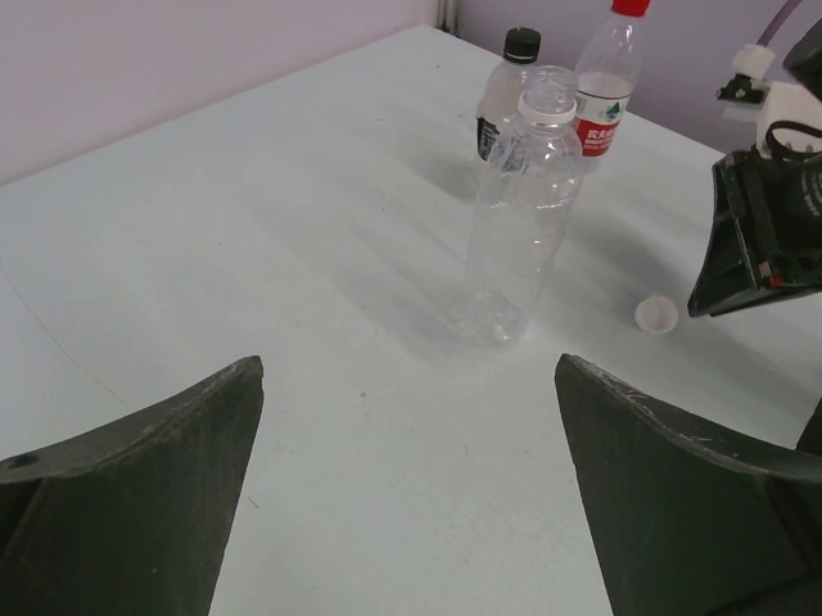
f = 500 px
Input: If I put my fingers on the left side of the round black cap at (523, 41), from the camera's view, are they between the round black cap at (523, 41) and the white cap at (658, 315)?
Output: no
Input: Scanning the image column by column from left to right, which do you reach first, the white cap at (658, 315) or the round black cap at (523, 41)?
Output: the round black cap
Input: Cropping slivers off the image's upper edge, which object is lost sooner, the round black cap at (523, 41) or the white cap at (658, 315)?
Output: the round black cap
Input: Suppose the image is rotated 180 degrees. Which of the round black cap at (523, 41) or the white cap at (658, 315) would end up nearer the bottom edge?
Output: the round black cap
